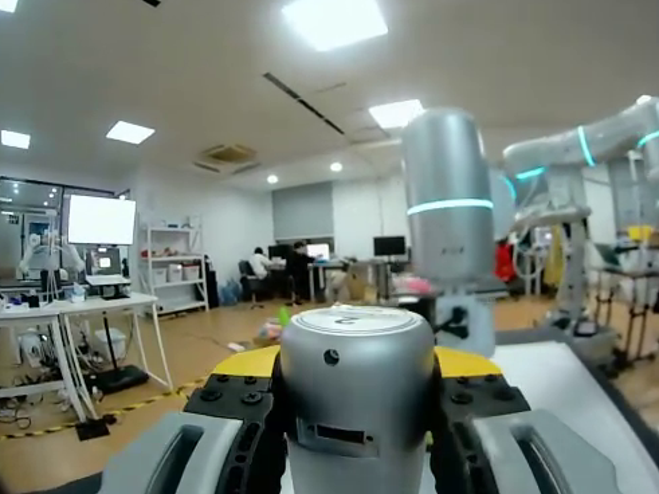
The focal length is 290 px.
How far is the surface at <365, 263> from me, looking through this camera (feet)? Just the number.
16.7
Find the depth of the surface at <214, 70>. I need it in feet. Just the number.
6.8
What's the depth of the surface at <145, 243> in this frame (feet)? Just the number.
13.5
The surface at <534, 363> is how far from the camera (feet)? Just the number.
1.5
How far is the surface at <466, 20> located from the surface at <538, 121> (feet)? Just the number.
7.6
